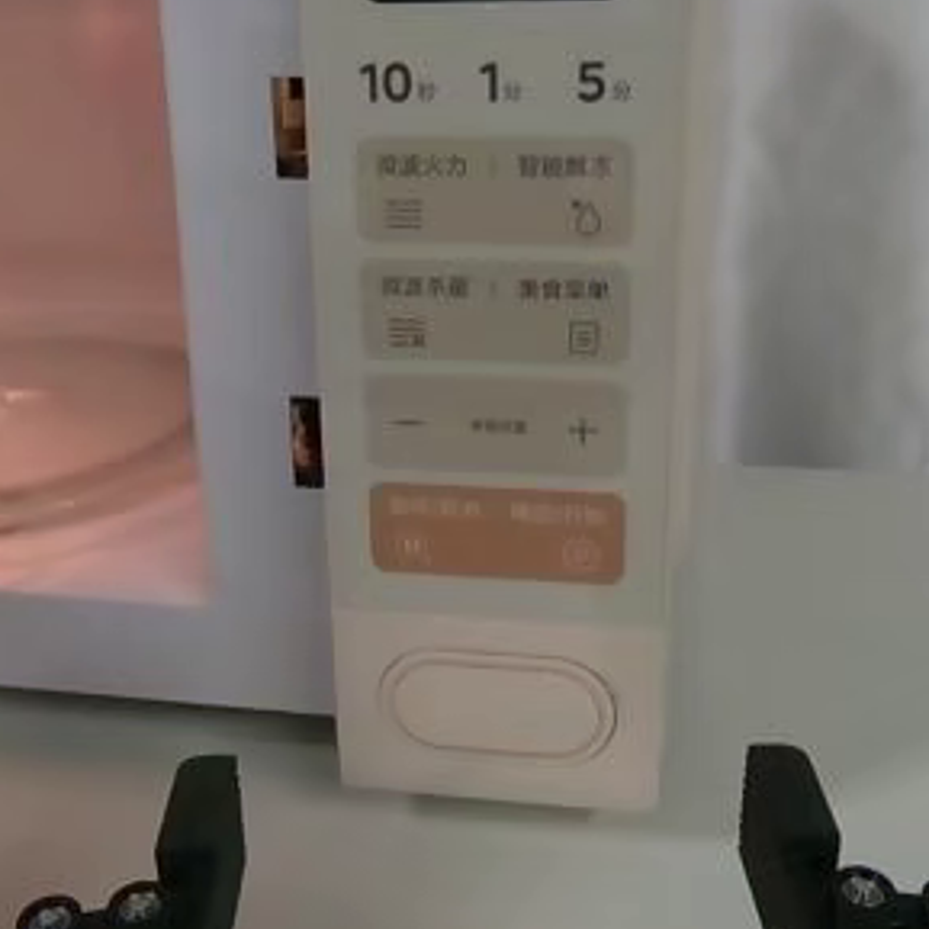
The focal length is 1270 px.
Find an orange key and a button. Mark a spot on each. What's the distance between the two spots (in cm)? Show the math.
Orange key: at (503, 535), depth ~ 29.1 cm
Button: at (496, 708), depth ~ 30.7 cm
Offset in the image plane ~ 4.4 cm
Depth offset = 30.7 - 29.1 = 1.6 cm
Straight-line distance = sqrt(offset in the image plane**2 + depth offset**2) = sqrt(4.4**2 + 1.6**2) = 4.7 cm
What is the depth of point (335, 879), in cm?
30.9
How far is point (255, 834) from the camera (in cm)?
32.2
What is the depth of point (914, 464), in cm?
62.2
